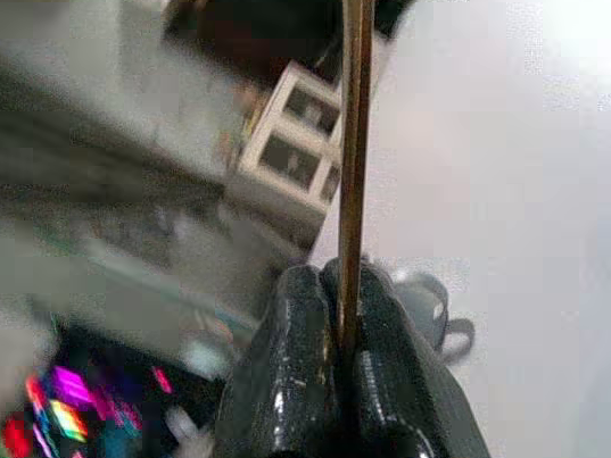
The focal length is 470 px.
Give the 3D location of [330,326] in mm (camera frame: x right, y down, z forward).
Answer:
(4, 15, 72)

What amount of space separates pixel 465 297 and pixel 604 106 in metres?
0.170

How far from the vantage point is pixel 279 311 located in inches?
2.88

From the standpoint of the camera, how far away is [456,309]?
14.81 inches

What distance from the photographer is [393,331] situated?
0.069 meters

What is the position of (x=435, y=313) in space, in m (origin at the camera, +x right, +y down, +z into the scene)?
(0.104, 0.068, 0.370)

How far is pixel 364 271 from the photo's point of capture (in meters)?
0.085

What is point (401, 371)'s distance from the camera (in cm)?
6.3

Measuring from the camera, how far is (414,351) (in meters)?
0.066

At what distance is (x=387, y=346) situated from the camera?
66 mm

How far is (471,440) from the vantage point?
0.061 metres

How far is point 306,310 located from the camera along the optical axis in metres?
0.072

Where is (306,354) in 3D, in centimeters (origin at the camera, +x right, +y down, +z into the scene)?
(0.0, 1.7, 6.4)

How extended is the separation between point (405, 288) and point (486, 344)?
0.234ft
